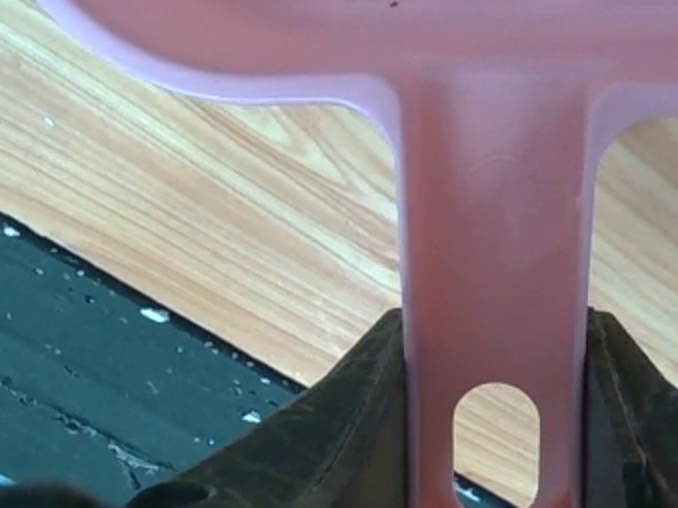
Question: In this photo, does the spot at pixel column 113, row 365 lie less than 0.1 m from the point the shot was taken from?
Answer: No.

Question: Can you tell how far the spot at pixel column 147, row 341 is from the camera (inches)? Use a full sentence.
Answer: Seen from the camera, the spot at pixel column 147, row 341 lies at a depth of 10.1 in.

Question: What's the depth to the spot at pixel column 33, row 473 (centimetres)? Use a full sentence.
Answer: The spot at pixel column 33, row 473 is at a depth of 31.8 cm.

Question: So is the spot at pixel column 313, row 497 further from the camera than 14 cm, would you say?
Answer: No.

